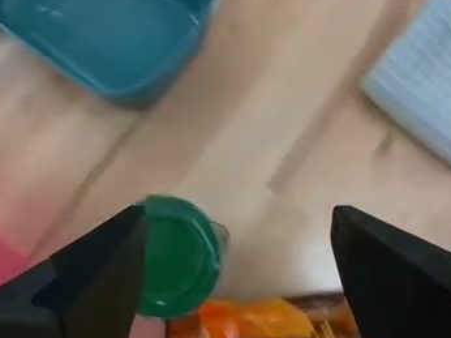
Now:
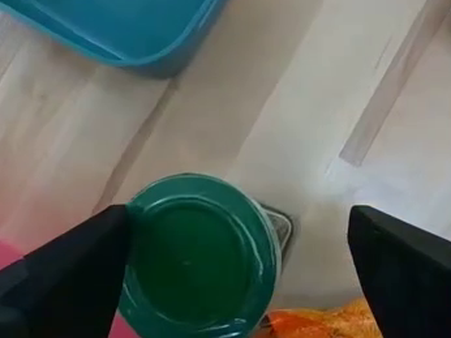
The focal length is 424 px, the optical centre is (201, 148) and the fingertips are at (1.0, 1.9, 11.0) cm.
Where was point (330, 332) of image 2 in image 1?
[243, 322]
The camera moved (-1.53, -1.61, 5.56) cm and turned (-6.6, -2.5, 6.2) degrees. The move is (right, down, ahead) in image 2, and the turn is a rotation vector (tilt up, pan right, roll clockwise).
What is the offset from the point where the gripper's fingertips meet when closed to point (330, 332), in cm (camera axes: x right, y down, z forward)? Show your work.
Same point in image 1: (243, 322)
Lens distortion: small
With the camera's turn undone = (243, 322) rotated by (6.6, 2.5, -6.2) degrees = (275, 262)
Disparity in y = 262 - 332 = -70 px
Pixels from centre = 262 - 148 = 114 px
Depth = (focal length · move down - pixels from centre · move ahead) / disparity = (424 · (-1.61) - 114 · 5.56) / (-70) = (-682.64 - 633.84) / (-70) = -1316.48 / (-70) = 18.8 cm
Right of the camera = (x - centre x) · depth / focal length = (330 - 201) · 18.8 / 424 = 5.7 cm
Down from the camera = (y - centre y) · depth / focal length = (332 - 148) · 18.8 / 424 = 8.2 cm
Offset = (right, down, depth) - fingertips = (5.7, 8.2, 18.8) - (1.0, 1.9, 11.0) = (4.7, 6.3, 7.8) cm
Between the fingers? no
